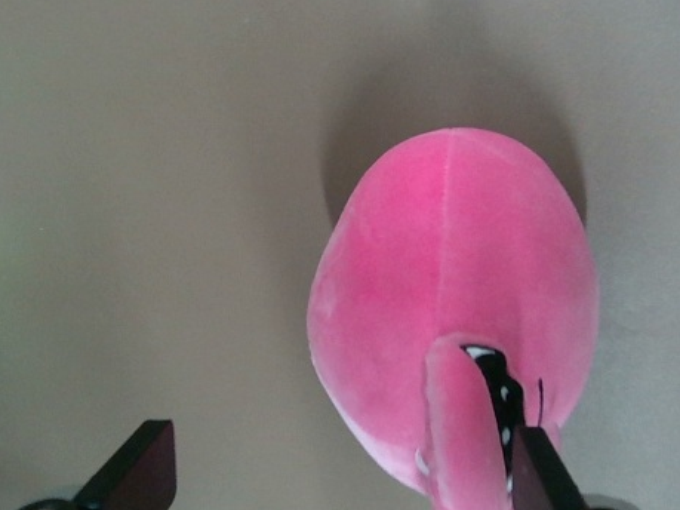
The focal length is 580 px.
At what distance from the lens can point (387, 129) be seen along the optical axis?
0.32 meters

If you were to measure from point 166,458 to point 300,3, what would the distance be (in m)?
0.24

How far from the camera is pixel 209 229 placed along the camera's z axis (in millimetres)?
399

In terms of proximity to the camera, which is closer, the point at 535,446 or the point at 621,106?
the point at 535,446

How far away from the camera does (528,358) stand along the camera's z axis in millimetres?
202

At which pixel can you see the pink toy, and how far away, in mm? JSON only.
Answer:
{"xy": [454, 297], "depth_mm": 208}

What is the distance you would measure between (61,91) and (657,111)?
1.194 feet

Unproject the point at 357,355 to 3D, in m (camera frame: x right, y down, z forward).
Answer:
(0.008, 0.042, 0.241)

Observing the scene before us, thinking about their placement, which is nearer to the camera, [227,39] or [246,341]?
[227,39]

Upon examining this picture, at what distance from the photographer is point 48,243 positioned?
0.47 metres

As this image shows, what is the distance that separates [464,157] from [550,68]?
0.260ft

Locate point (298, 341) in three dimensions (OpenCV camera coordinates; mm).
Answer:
(-29, 62, 415)

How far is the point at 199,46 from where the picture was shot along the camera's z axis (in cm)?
34.1

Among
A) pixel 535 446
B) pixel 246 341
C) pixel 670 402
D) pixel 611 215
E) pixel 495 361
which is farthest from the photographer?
pixel 246 341

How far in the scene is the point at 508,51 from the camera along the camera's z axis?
0.28 meters

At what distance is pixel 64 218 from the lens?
44.5 centimetres

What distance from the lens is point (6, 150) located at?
43.6cm

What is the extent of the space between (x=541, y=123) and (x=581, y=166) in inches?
1.22
